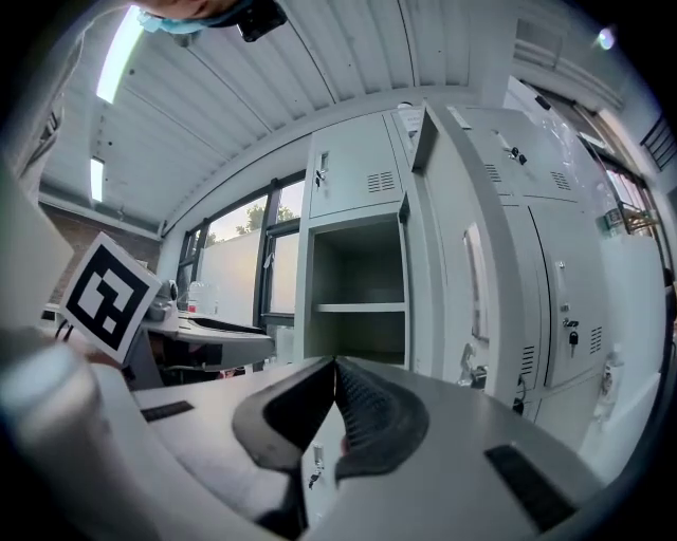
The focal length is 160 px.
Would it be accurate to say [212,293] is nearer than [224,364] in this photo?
No

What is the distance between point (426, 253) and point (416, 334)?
0.570 feet

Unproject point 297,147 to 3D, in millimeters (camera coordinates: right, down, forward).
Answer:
(-406, -1266, 1310)

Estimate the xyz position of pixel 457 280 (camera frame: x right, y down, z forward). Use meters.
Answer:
(0.119, 0.005, 0.139)

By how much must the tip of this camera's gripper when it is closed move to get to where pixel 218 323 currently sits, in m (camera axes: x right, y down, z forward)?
(-0.137, 0.005, 0.054)

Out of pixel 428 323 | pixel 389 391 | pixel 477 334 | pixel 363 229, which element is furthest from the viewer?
pixel 363 229

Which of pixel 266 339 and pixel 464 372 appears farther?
pixel 266 339

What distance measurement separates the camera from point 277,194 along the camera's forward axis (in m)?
1.610

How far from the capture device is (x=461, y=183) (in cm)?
10.9

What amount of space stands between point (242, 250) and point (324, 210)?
162.8 cm

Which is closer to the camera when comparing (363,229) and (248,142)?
(363,229)

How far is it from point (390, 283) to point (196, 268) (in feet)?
9.191

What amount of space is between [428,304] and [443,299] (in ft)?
0.066

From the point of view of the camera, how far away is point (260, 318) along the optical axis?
1.300m

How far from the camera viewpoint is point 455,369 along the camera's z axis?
126 millimetres

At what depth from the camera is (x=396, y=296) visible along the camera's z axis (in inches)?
27.33

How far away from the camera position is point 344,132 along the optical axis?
469 mm

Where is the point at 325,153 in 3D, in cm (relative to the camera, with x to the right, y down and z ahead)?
(-4.7, -42.2, 47.6)

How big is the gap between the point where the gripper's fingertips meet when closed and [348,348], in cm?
68.5

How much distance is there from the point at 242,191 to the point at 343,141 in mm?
2013

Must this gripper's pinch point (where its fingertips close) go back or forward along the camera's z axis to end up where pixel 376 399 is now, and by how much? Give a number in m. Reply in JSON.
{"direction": "back", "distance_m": 0.043}

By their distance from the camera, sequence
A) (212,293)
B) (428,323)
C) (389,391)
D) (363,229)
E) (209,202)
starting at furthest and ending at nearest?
(209,202)
(212,293)
(363,229)
(428,323)
(389,391)

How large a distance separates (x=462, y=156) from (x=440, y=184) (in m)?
0.073

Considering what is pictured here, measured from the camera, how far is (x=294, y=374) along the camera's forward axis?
7.9cm

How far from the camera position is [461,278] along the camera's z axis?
13.1 cm

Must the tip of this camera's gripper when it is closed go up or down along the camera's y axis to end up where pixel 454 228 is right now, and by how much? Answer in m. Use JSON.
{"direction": "up", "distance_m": 0.101}

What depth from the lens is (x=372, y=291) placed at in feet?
2.418
